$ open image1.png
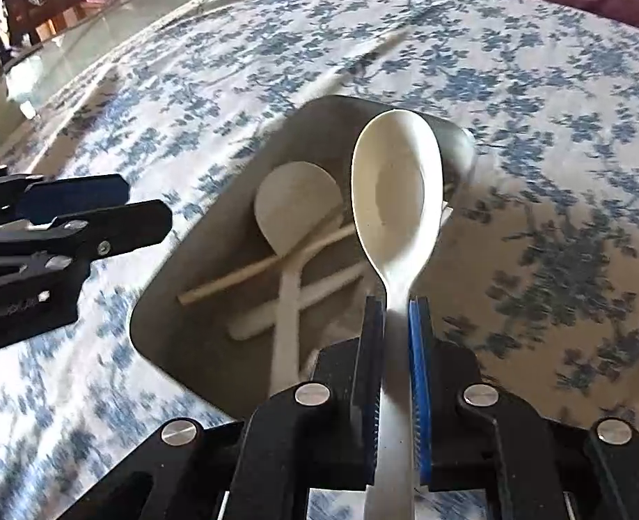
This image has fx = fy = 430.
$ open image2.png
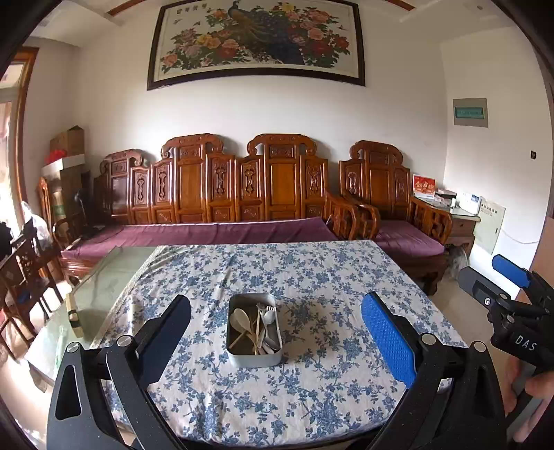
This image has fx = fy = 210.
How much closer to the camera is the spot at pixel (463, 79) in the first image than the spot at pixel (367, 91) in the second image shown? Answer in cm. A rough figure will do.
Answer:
100 centimetres.
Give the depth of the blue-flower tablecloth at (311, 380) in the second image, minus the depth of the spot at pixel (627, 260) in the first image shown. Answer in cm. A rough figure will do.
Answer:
14 centimetres.
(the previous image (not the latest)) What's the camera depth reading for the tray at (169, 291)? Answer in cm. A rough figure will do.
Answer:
About 22 centimetres.
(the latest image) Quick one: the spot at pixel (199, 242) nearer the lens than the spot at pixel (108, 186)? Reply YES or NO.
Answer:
YES.
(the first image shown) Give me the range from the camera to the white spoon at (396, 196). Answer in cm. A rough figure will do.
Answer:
About 15 centimetres.
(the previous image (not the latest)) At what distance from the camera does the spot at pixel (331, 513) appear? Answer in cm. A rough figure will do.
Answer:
About 18 centimetres.
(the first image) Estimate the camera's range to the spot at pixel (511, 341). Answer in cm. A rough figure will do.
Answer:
About 22 centimetres.
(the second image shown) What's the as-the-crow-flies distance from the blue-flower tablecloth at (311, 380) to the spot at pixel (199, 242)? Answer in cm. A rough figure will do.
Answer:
About 102 centimetres.
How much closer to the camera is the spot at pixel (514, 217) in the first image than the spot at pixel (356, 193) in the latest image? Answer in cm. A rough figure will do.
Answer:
133 centimetres.
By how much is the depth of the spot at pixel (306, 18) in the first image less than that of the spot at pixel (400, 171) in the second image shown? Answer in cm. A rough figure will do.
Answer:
109 centimetres.
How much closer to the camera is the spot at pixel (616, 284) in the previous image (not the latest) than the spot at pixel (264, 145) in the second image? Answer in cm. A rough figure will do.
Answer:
126 centimetres.
